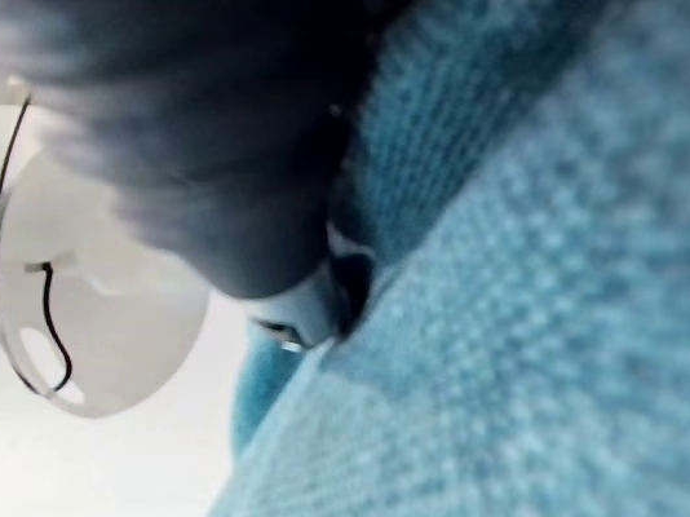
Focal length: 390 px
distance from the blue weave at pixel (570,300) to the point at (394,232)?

3.6 centimetres

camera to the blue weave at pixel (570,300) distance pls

4.8 centimetres

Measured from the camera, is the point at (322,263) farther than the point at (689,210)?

yes

